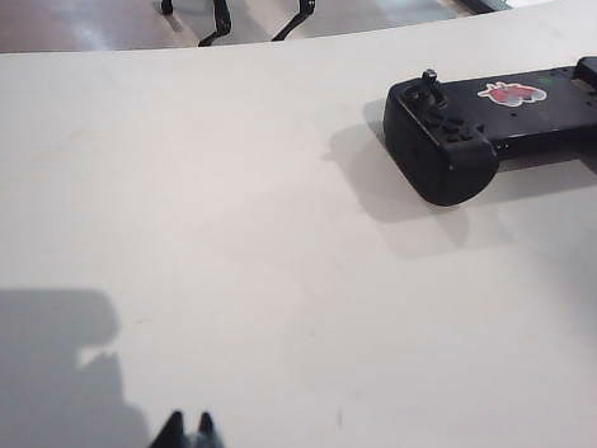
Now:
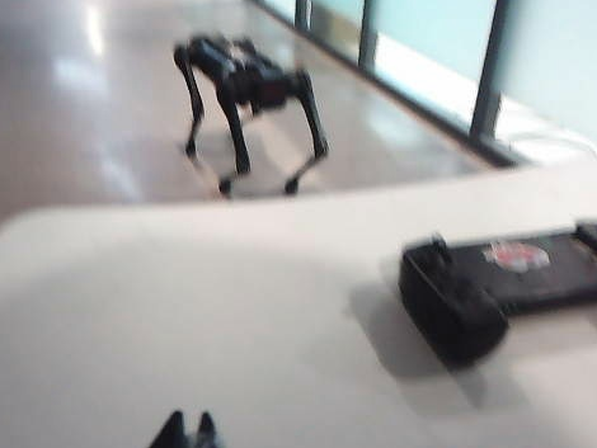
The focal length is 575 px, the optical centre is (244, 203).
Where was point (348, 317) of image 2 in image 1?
[328, 162]
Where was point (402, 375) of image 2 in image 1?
[381, 215]
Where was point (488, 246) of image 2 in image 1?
[482, 86]
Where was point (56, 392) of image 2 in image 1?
[14, 237]
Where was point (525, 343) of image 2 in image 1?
[514, 181]
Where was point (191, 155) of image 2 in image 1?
[167, 14]
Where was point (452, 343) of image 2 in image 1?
[438, 181]
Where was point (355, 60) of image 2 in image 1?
out of view
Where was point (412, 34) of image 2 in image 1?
out of view
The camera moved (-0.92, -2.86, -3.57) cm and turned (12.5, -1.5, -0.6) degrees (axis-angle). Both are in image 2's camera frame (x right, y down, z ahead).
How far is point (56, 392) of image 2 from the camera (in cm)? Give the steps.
Match in image 1: (14, 237)
Lens distortion: small
Corrected for the turn = (14, 237) rotated by (-12.5, 1.5, 0.6) degrees = (22, 363)
Shift in x = 22 - 56 = -34 px
Pixels from centre = 22 - 244 = -222 px
Depth = (focal length * move right - pixels from centre * move ahead) / shift = (575 * (-0.92) - (-222) * (-3.57)) / (-34) = (-529 - 792.54) / (-34) = -1321.54 / (-34) = 38.9 cm
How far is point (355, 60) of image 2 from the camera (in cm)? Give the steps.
Match in image 1: out of view, so can't triangulate
Depth by eye ~ 334.0 cm
